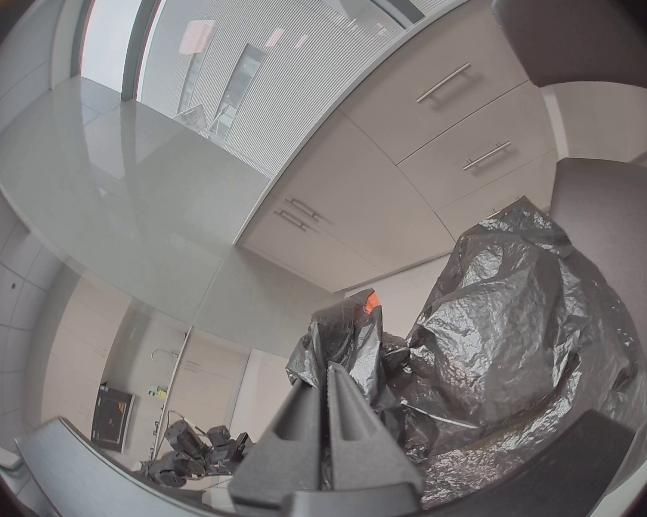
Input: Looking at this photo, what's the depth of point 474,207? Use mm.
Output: 534 millimeters
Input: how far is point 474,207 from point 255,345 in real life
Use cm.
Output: 105.1 centimeters
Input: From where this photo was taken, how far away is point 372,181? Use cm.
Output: 55.8 centimeters
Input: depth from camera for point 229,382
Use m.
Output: 1.819 meters
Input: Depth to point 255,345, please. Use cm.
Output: 82.8 centimeters
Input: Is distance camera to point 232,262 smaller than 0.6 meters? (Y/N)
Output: N
